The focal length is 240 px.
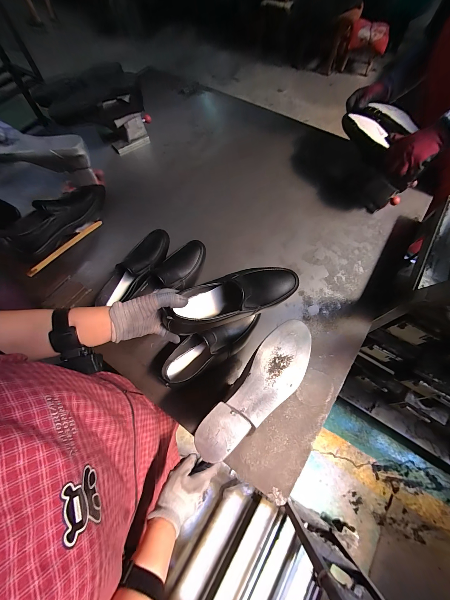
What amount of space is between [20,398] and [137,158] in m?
0.986

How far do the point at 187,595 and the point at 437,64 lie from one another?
7.068ft

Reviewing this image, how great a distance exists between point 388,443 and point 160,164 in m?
1.638

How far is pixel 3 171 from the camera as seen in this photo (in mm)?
778

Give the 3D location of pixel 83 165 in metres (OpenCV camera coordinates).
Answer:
(-0.437, -0.416, 0.736)

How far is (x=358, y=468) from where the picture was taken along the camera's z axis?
1.112 m

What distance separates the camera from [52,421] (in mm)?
222

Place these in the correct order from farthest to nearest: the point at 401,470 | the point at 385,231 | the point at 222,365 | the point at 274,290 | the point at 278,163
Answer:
the point at 401,470 > the point at 278,163 > the point at 385,231 > the point at 222,365 > the point at 274,290

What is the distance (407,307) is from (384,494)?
1025 mm

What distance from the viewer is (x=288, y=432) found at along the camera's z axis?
552 millimetres

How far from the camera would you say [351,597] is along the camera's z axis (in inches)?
22.25

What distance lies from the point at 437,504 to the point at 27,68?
263.2cm

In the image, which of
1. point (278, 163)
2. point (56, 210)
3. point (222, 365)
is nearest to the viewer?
point (222, 365)

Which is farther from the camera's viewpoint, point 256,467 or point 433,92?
point 433,92

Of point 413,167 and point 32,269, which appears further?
point 32,269

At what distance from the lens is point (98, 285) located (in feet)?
2.268

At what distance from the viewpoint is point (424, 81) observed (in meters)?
0.835

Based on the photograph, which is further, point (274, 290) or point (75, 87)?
point (75, 87)

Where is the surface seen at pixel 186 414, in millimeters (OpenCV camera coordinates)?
(-91, 268, 556)

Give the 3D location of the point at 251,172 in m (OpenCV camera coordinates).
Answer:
(0.107, -0.522, 0.978)

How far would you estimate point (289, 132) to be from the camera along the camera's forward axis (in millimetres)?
981

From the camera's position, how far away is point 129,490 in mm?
354

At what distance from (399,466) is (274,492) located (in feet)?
3.306
